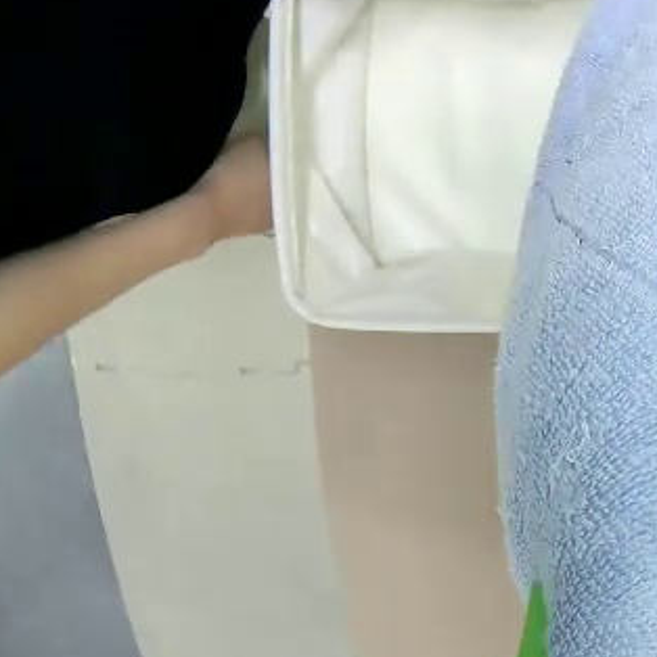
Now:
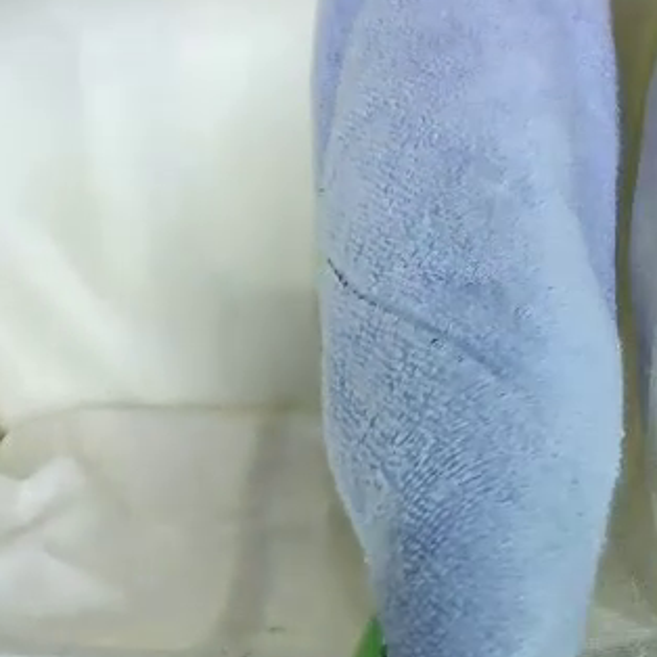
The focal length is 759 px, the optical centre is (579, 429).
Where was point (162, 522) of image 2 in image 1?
[488, 291]
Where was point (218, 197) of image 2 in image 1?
[527, 140]
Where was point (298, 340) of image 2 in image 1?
hidden
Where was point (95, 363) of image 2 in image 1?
[447, 228]
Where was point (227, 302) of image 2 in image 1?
[528, 197]
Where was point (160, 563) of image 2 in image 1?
[487, 302]
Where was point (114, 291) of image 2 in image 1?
[464, 188]
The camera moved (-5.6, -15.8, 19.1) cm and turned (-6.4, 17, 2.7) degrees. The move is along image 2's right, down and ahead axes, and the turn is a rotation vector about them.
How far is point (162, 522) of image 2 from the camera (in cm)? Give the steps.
Match in image 1: (488, 291)
Lens distortion: too large to triangulate
Estimated depth: about 22.0 cm
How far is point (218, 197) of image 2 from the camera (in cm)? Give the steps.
Match in image 1: (527, 140)
Lens distortion: too large to triangulate
Estimated depth: about 23.2 cm
